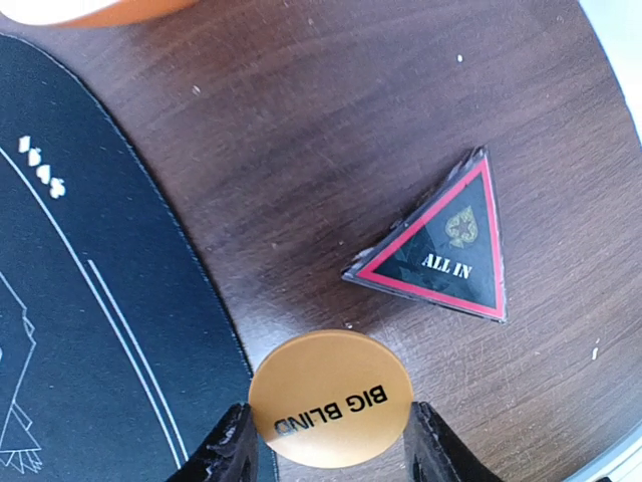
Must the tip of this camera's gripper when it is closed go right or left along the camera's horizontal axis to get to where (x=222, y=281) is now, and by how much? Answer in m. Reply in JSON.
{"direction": "left", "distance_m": 0.040}

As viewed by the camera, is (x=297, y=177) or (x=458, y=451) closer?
(x=458, y=451)

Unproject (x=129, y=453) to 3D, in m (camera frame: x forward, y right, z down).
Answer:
(0.138, -0.106, 0.117)

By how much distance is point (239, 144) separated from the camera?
0.115 m

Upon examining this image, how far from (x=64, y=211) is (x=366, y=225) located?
12.7 cm

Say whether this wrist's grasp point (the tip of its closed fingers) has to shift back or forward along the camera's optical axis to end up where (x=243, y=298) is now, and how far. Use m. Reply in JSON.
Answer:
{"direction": "forward", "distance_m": 0.032}

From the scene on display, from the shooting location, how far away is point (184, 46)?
108 mm

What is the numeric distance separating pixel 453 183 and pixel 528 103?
2.03 inches

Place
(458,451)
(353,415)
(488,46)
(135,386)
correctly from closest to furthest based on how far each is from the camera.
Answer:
(458,451)
(353,415)
(488,46)
(135,386)

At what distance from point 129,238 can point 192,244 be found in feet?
0.089

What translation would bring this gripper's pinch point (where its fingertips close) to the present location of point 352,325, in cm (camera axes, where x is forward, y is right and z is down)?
(3.5, 0.9, -2.1)

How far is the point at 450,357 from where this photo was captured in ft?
0.427

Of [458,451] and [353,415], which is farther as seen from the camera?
[353,415]

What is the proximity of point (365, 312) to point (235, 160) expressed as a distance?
7.4 cm

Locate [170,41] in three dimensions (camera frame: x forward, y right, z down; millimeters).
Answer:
(108, -60, -76)

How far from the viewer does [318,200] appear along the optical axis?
4.68 inches

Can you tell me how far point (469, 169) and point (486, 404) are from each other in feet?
0.355

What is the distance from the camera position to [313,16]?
0.351ft

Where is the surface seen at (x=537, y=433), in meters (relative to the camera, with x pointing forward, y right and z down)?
(0.141, 0.116, 0.107)

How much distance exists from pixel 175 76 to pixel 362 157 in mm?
77

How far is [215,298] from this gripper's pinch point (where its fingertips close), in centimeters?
6.2

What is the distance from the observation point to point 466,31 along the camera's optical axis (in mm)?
108

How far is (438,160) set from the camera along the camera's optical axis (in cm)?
11.7

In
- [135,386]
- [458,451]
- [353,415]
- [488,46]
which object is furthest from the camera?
[135,386]

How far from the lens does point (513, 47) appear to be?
109 mm

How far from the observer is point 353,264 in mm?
123

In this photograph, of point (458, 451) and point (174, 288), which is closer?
point (458, 451)
